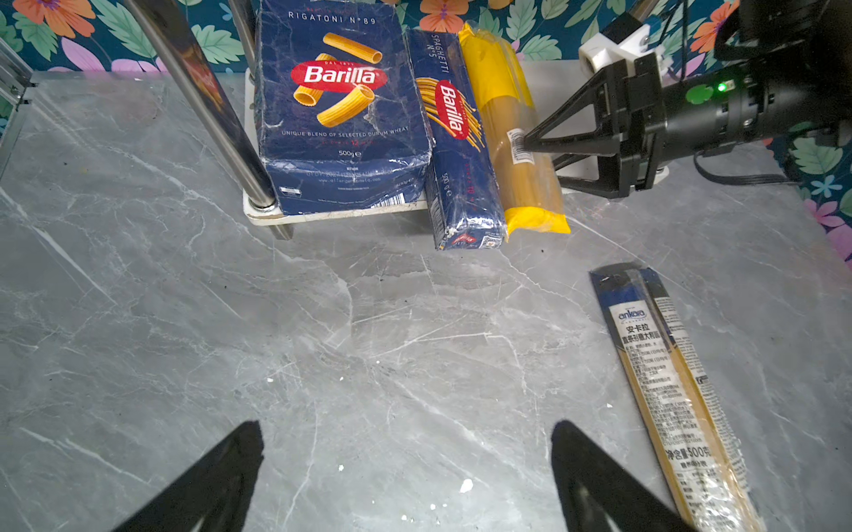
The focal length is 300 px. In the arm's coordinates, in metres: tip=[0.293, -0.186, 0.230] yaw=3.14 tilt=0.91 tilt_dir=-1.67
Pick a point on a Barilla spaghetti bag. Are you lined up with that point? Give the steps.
Barilla spaghetti bag: at (460, 151)
Spot straight below the gripper: (379, 426)
Offset right in the picture ≈ 0.066 m
Offset up in the picture ≈ 0.223 m
Picture right, in the arm's axes = (cos(yaw), sin(yaw)) = (cos(3.14), sin(3.14)) = (-1.000, 0.002)
Picture up, in the arm's axes = (-sin(yaw), cos(yaw)) = (-0.002, -1.000)
Move = offset right × picture right + offset up × picture up = 0.066 × (-1.000, 0.002) + 0.223 × (-0.002, -1.000) = (-0.066, -0.223) m
Target = tip + move = (0.293, -0.186) + (-0.066, -0.223) = (0.227, -0.409) m
Length of the move = √((-0.066)² + (-0.223)²) = 0.233 m
Lined up (within 0.02 m)? 0.233 ≥ 0.02, so no
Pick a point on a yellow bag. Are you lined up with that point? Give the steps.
Yellow bag: at (530, 193)
Spot straight below the gripper: (379, 426)
Offset right in the picture ≈ 0.133 m
Offset up in the picture ≈ 0.187 m
Picture right, in the arm's axes = (cos(yaw), sin(yaw)) = (cos(3.14), sin(3.14)) = (-1.000, 0.002)
Picture up, in the arm's axes = (-sin(yaw), cos(yaw)) = (-0.002, -1.000)
Move = offset right × picture right + offset up × picture up = 0.133 × (-1.000, 0.002) + 0.187 × (-0.002, -1.000) = (-0.133, -0.187) m
Target = tip + move = (0.293, -0.186) + (-0.133, -0.187) = (0.160, -0.373) m
Length of the move = √((-0.133)² + (-0.187)²) = 0.229 m
Lined up (within 0.02 m)? 0.229 ≥ 0.02, so no
